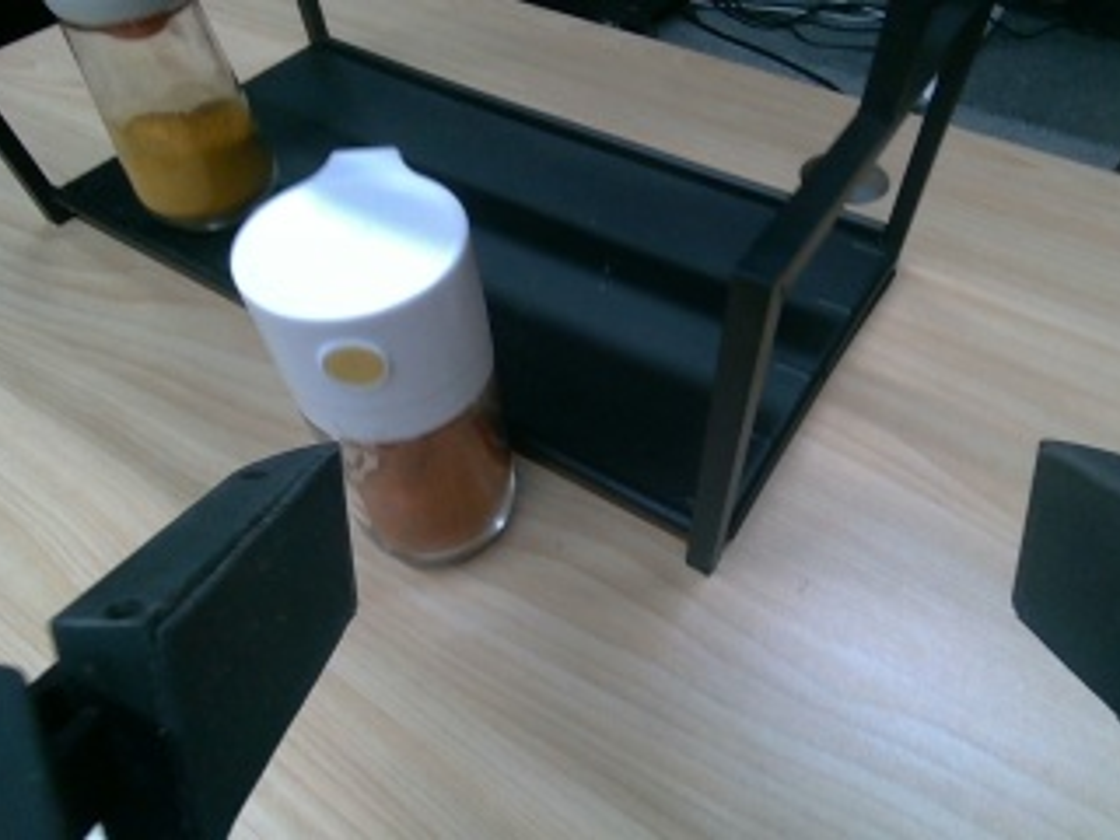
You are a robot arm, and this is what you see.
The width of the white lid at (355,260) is 5.4 cm.
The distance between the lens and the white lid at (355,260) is 18.4 cm.
